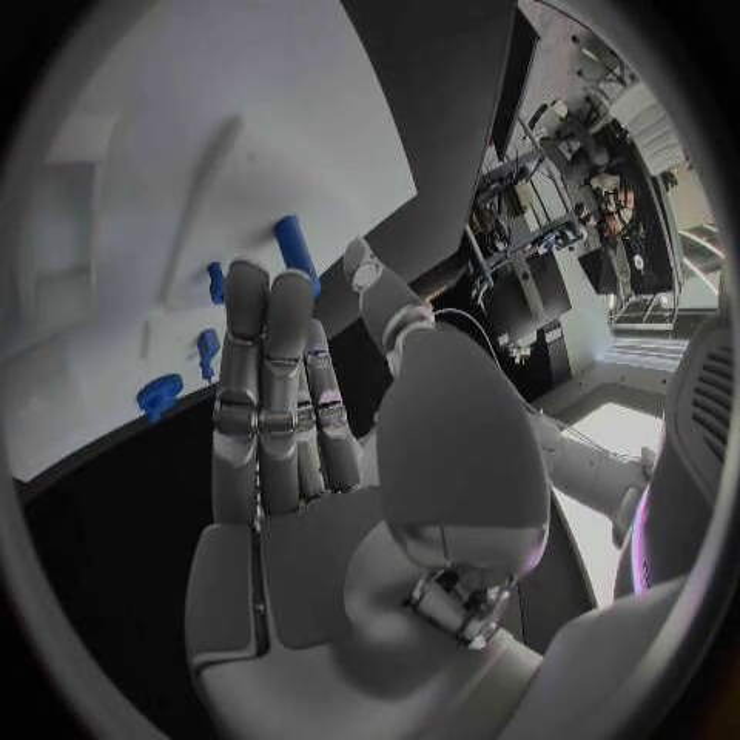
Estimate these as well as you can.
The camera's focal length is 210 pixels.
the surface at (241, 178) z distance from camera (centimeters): 6.9
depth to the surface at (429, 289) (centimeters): 129.8
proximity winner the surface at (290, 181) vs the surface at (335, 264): surface at (290, 181)
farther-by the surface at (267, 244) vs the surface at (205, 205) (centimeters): 5.4
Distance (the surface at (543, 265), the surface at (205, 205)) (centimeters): 135.4
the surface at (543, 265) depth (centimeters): 82.4
